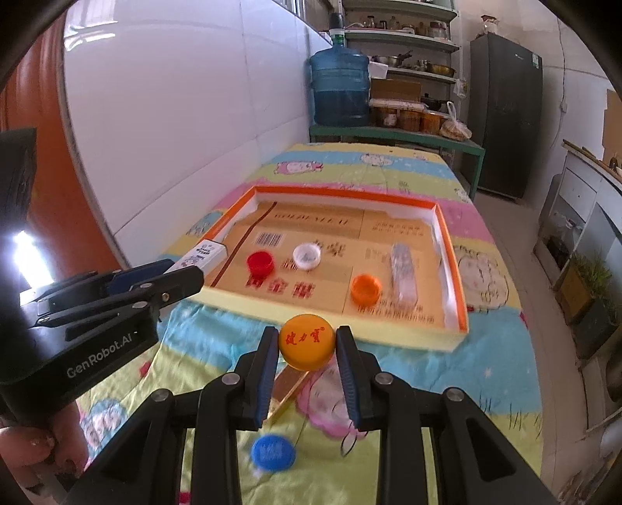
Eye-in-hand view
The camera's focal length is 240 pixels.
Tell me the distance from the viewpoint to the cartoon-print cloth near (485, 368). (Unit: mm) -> Approximately 164 mm
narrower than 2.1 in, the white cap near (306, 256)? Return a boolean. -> True
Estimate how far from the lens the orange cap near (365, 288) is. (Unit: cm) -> Approximately 23.7 cm
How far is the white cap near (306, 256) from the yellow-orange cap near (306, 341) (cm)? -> Approximately 16.4 cm
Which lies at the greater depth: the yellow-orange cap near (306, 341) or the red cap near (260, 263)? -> The red cap
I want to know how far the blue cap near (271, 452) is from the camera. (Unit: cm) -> Approximately 12.8 cm
